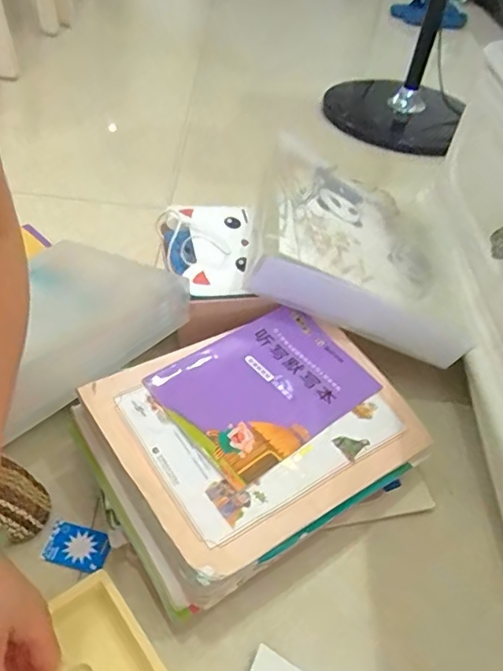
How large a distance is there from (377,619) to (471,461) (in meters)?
0.21

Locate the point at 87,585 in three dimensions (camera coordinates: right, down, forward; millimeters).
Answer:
(-139, 212, 423)

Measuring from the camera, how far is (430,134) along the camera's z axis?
1295mm

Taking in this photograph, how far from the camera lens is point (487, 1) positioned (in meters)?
1.92

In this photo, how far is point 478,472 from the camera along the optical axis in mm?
562

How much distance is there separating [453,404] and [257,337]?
0.28 m

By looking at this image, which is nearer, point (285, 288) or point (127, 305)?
point (127, 305)

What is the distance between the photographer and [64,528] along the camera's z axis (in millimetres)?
477

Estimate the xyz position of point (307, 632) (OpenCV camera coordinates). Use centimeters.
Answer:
(4.9, 26.0, 44.2)

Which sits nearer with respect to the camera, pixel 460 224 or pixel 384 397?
pixel 384 397

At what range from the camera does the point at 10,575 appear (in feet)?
1.09

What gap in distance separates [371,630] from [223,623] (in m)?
0.13

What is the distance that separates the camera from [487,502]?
54.1cm

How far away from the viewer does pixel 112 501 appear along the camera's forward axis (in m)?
0.44

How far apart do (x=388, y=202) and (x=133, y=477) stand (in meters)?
0.52

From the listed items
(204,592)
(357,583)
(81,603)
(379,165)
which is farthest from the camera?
(379,165)

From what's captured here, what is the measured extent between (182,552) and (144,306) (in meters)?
0.29

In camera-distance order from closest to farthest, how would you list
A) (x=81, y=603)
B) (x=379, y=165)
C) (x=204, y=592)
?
(x=204, y=592) < (x=81, y=603) < (x=379, y=165)

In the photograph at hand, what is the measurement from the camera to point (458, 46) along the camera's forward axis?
179.4 centimetres

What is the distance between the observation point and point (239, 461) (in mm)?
449

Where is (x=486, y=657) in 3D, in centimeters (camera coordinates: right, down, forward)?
(20.6, 28.3, 44.7)

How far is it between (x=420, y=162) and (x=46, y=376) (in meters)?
0.90

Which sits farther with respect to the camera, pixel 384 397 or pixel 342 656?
pixel 384 397
